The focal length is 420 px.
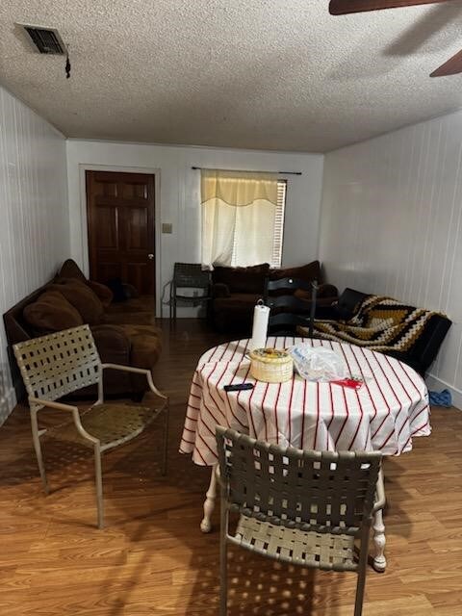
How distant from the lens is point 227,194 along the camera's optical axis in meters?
5.64

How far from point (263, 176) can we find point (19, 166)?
322 centimetres

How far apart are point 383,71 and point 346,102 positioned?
72 cm

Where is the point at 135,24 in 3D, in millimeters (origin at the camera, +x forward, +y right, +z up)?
(2051, -472, 1398)

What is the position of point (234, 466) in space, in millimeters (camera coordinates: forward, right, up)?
(1228, 10, -468)

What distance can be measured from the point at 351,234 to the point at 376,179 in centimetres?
76

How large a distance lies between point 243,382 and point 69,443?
1.53m

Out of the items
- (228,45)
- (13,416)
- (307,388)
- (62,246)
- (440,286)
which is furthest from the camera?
(62,246)

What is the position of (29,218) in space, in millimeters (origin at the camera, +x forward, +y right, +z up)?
(3633, -1762, 778)

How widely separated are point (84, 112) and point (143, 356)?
233cm

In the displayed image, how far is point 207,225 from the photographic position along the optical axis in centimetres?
570

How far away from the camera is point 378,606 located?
1601mm

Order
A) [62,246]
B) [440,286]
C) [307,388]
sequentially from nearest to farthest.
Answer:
[307,388], [440,286], [62,246]

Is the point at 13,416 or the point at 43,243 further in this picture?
the point at 43,243

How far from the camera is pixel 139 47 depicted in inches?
91.7

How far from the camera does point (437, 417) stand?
10.4 feet

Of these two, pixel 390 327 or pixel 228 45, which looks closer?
pixel 228 45

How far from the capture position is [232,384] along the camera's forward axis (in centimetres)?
173

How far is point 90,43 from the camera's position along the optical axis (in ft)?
7.52

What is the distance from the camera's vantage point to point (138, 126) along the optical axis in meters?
4.32

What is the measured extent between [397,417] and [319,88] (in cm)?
235

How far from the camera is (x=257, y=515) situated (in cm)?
126

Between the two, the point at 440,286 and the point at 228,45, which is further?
the point at 440,286
